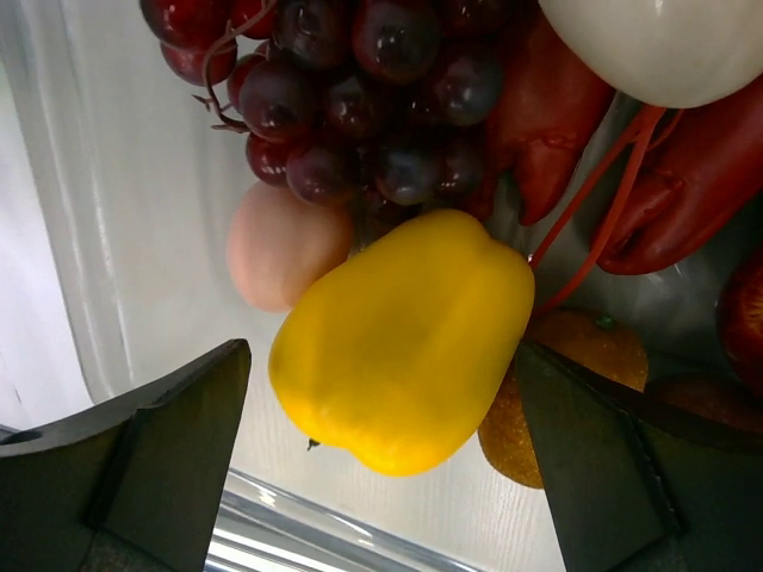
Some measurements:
Operator: Looking at the picture, what's the actual width of the yellow pepper?
(A) 6.6 cm
(B) 4.3 cm
(C) 2.8 cm
Robot: (A)
Operator: Measure how far the food at (605,346) and the yellow pepper at (394,352) are from each other.
(A) 3.3 cm
(B) 1.6 cm
(C) 7.0 cm
Robot: (C)
Operator: what is distance of the yellow pepper to the camera
(A) 13.6 cm
(B) 24.3 cm
(C) 7.6 cm
Robot: (A)
